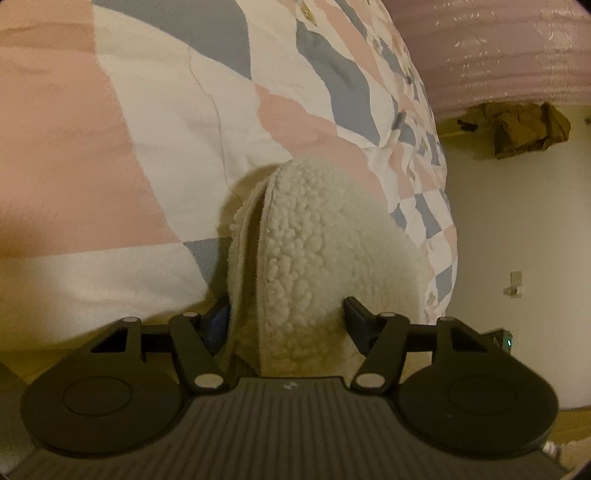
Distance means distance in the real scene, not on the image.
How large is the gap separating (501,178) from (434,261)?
1605 mm

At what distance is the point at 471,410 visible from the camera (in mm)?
43

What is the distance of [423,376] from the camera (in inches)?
2.30

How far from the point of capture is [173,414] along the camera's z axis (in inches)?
1.85

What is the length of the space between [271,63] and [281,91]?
0.027 m

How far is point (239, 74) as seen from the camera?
0.168 m

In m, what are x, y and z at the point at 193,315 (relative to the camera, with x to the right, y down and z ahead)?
(-0.038, 0.031, 0.099)

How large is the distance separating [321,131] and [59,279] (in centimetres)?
25.2

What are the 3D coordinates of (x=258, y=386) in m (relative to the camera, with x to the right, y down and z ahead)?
(-0.008, 0.037, 0.060)

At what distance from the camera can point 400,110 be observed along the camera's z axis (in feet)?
1.805

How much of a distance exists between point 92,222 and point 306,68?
25.1 centimetres

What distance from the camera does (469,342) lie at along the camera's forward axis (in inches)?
2.83

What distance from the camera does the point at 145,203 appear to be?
11.3 centimetres

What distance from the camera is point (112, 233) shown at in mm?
98

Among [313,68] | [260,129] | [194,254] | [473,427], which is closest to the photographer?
[473,427]

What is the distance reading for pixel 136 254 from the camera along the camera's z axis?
4.23 inches

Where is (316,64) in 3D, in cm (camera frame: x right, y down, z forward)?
(2.7, -19.1, 26.7)

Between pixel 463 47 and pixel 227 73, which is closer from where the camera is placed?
pixel 227 73

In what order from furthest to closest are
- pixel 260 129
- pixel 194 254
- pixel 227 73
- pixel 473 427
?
pixel 260 129
pixel 227 73
pixel 194 254
pixel 473 427

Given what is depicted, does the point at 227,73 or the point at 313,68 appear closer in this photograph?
the point at 227,73

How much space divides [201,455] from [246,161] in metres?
0.166

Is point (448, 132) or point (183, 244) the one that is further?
point (448, 132)

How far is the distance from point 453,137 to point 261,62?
7.840 feet
